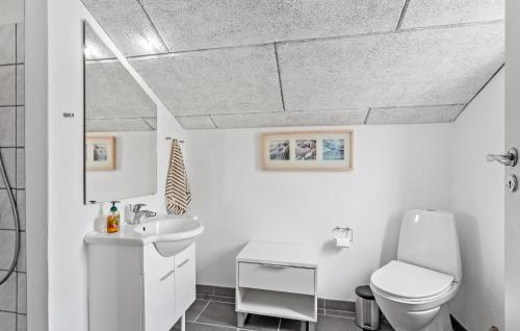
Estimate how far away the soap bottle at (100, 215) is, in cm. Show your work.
Opposite edges: (100, 202), (99, 232)
True size ≈ 17.6 cm
Size in pixels = √((100 − 99)² + (232 − 202)²) = 30 px
Focal length ≈ 260 px
Distance from the camera = focal length × true size / size in pixels = 260 × 17.6 / 30 = 152.5 cm
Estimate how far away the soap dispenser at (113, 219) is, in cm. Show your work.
Opposite edges: (113, 201), (112, 233)
True size ≈ 18.6 cm
Size in pixels = √((113 − 112)² + (233 − 201)²) = 32 px
Distance from the camera = focal length × true size / size in pixels = 260 × 18.6 / 32 = 151.1 cm
